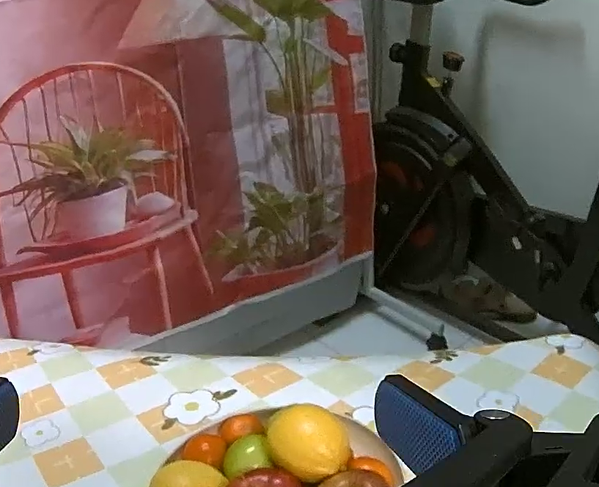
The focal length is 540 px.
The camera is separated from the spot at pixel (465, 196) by 1.33 meters.
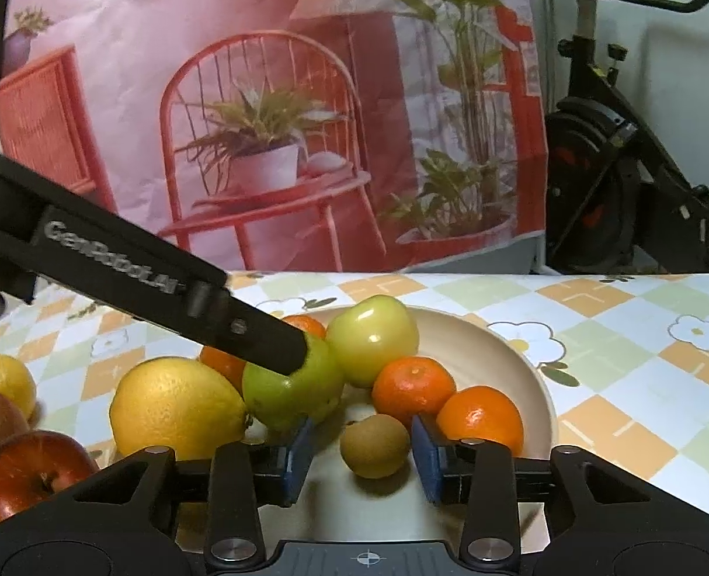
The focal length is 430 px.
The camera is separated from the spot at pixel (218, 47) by 0.73 meters.
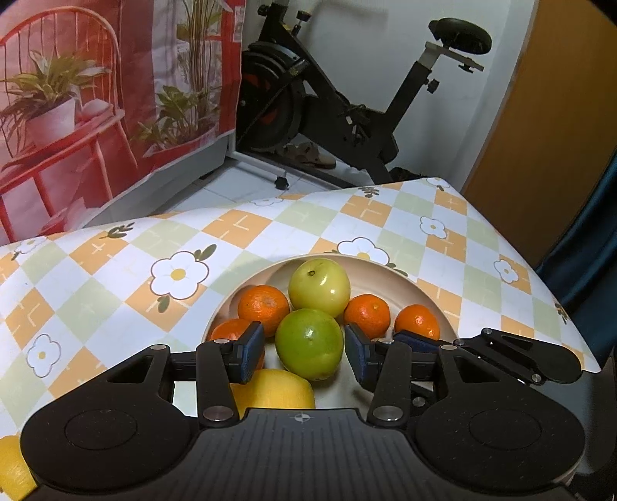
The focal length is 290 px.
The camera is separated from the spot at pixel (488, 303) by 0.27 meters.
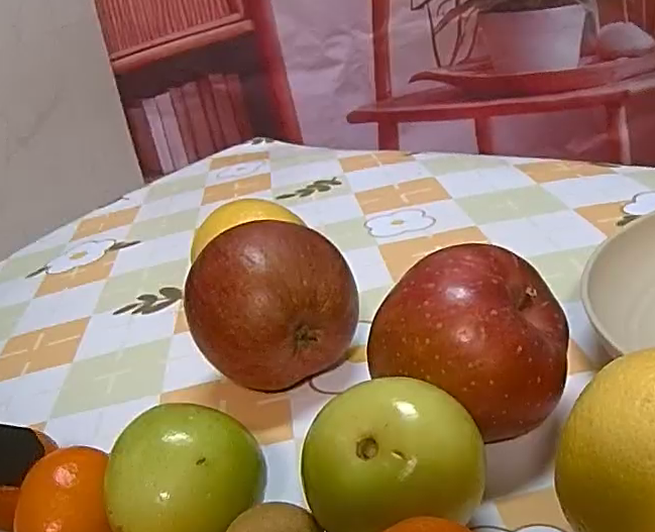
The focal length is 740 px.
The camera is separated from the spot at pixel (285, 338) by 0.27 meters.
